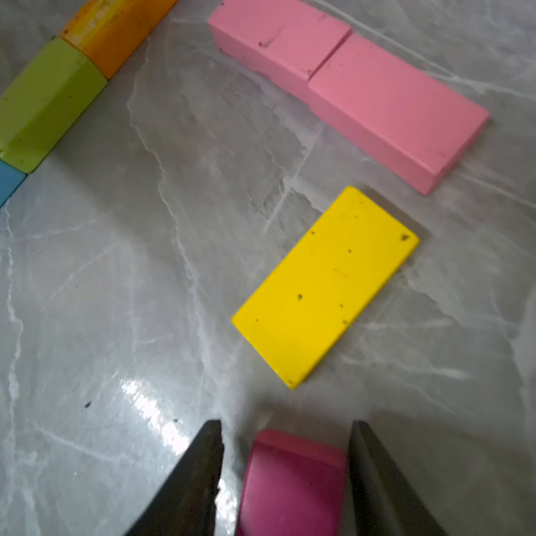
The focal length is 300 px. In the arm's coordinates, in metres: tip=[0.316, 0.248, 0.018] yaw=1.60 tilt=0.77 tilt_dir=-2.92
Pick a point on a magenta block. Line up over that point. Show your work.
Magenta block: at (294, 483)
Where the gripper would land: (287, 439)
Offset right in the picture ≈ 0.003 m
Offset up in the picture ≈ -0.009 m
Picture right, in the arm's axes = (cos(yaw), sin(yaw)) = (cos(1.60), sin(1.60)) = (-0.029, 1.000)
Picture up, in the arm's axes = (-sin(yaw), cos(yaw)) = (-1.000, -0.029)
Move = offset right × picture right + offset up × picture up = 0.003 × (-0.029, 1.000) + (-0.009) × (-1.000, -0.029) = (0.009, 0.003) m
New position = tip + move = (0.316, 0.248) + (0.009, 0.003) = (0.325, 0.251) m
Length of the move = √(0.009² + 0.003²) = 0.009 m
Lined up before moving (within 0.02 m)? 0.009 < 0.02, so yes
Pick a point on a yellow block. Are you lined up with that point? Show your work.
Yellow block: at (324, 287)
Where the gripper would land: (287, 439)
Offset right in the picture ≈ 0.013 m
Offset up in the picture ≈ 0.044 m
Picture right, in the arm's axes = (cos(yaw), sin(yaw)) = (cos(1.60), sin(1.60)) = (-0.029, 1.000)
Picture up, in the arm's axes = (-sin(yaw), cos(yaw)) = (-1.000, -0.029)
Move = offset right × picture right + offset up × picture up = 0.013 × (-0.029, 1.000) + 0.044 × (-1.000, -0.029) = (-0.044, 0.012) m
New position = tip + move = (0.316, 0.248) + (-0.044, 0.012) = (0.272, 0.260) m
Length of the move = √((-0.044)² + 0.012²) = 0.046 m
Lined up (within 0.02 m)? 0.046 ≥ 0.02, so no
